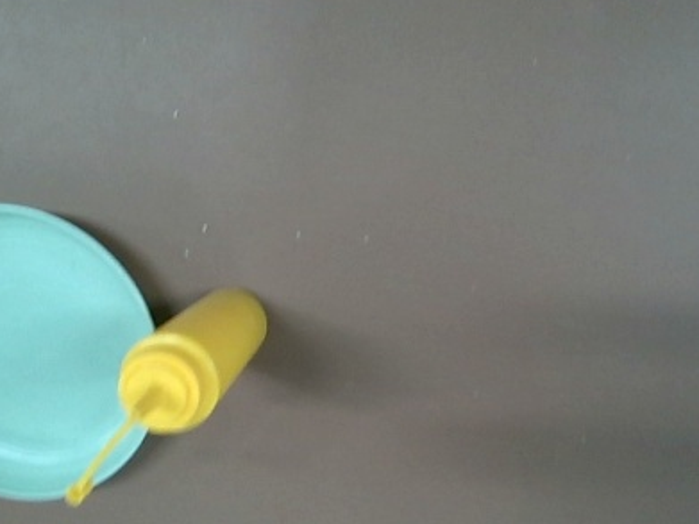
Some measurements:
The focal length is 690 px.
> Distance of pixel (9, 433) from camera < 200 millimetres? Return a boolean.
false
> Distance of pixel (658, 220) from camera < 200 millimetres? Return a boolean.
false
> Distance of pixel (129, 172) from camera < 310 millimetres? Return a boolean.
false
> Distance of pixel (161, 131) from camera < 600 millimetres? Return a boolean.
true
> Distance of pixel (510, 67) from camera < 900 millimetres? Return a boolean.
true
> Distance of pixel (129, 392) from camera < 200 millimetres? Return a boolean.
false
